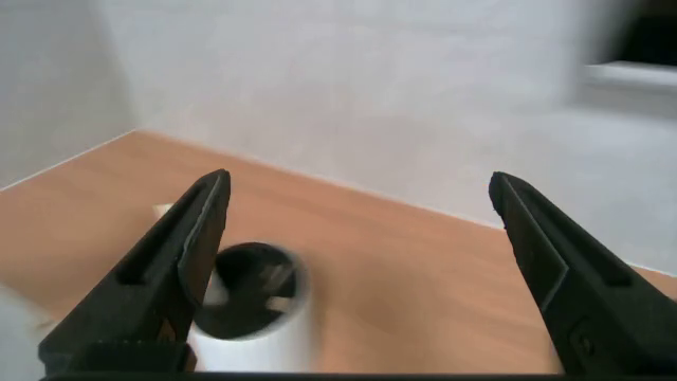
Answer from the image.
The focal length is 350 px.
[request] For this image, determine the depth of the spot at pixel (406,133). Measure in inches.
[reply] The spot at pixel (406,133) lies at roughly 30.2 in from the camera.
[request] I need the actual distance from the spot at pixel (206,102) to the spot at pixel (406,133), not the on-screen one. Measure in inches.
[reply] The spot at pixel (206,102) and the spot at pixel (406,133) sit about 23.3 in from each other.
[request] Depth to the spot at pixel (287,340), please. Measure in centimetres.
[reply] The spot at pixel (287,340) sits 39.0 cm from the camera.
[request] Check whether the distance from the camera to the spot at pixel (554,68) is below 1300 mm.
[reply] Yes
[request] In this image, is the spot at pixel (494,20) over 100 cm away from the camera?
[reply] No
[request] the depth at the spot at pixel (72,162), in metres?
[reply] The spot at pixel (72,162) lies at roughly 1.026 m from the camera.
